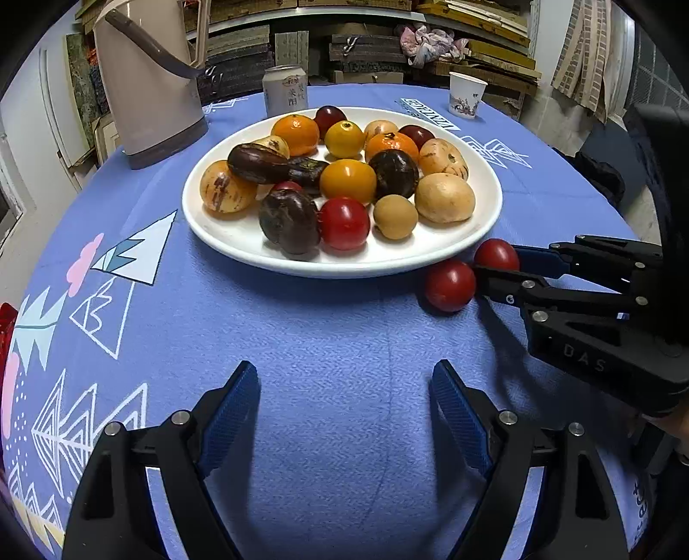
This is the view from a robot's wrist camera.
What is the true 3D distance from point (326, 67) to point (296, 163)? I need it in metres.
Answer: 1.437
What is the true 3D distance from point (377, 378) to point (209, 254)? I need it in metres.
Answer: 0.144
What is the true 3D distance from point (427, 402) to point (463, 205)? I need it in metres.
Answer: 0.127
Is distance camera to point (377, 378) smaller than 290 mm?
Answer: Yes.
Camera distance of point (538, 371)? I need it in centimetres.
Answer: 12.3
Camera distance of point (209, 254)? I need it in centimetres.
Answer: 17.5
